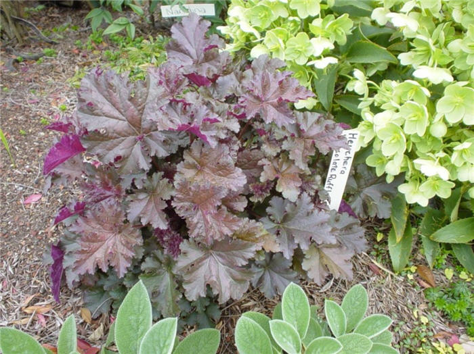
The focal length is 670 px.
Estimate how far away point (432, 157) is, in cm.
87.5
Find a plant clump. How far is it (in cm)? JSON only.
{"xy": [196, 179], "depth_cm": 80.5}
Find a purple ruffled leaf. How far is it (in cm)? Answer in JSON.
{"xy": [56, 270], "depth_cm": 90.3}
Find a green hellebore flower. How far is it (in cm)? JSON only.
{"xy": [412, 92], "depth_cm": 85.3}
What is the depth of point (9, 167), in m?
1.143
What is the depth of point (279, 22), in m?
0.970
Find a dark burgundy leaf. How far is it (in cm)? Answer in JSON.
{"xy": [62, 152], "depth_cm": 83.6}
